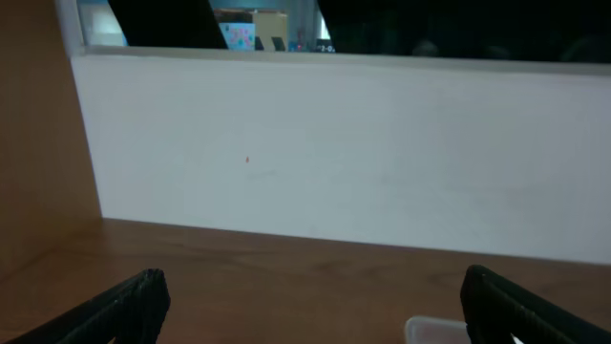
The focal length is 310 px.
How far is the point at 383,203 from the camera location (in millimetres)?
631

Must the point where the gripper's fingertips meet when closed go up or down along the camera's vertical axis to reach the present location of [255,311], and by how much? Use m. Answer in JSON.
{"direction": "down", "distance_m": 0.178}

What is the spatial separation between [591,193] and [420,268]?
0.353 meters

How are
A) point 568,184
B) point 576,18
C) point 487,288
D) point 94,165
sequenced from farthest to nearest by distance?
point 94,165
point 568,184
point 576,18
point 487,288

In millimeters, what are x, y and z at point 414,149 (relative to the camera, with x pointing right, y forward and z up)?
(202, 588, 44)

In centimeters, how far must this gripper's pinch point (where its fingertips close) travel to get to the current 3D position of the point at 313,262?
52.3

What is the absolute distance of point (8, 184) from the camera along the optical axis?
0.513 m

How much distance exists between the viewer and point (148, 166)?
669 mm

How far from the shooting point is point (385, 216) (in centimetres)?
64.1

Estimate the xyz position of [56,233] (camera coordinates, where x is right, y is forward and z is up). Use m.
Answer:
(-0.500, 0.609, -0.121)

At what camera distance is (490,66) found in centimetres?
54.1

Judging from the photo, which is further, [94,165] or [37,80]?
[94,165]

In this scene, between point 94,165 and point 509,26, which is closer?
point 509,26

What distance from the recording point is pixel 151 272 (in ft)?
0.291

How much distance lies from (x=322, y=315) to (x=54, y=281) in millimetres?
450

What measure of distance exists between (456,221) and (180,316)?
1.743ft

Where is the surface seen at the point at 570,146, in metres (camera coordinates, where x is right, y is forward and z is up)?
(0.476, 0.557, 0.048)

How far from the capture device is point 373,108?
0.573 meters

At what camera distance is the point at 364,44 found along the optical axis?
587mm

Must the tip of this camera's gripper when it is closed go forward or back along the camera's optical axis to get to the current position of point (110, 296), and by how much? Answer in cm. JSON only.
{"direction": "back", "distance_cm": 2.3}

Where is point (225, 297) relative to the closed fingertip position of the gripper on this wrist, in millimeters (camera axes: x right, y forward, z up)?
(-132, 403, -167)

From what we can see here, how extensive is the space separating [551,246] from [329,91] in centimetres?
54.4

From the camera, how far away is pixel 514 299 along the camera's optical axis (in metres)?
0.072

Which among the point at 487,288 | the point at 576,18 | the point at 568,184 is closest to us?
the point at 487,288

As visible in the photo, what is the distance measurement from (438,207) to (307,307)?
0.326 m

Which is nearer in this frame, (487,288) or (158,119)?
(487,288)

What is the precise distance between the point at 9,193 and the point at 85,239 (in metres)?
0.166
